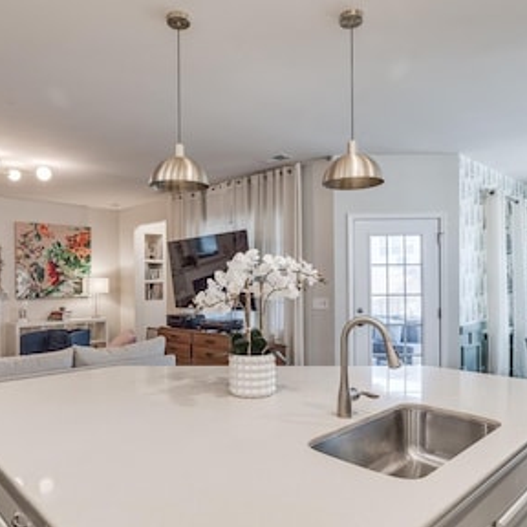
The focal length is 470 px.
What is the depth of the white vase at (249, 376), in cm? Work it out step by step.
Endpoints: (227, 376), (277, 376)
Physical span ≈ 20.4 cm
Span in the image = 277 - 227 = 50 px
Distance = focal length × physical span / span in the image = 470 × 20.4 / 50 = 191.8 cm
